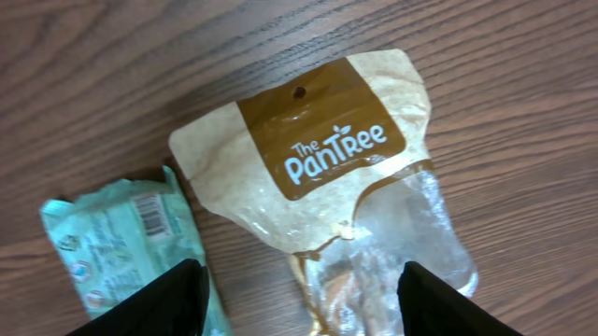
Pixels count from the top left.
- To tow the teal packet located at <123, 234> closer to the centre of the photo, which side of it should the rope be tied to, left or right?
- right
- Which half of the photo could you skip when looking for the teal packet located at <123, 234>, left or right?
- right
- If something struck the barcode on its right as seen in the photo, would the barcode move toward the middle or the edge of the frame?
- the edge
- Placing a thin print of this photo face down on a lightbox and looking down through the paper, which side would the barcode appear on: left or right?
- right
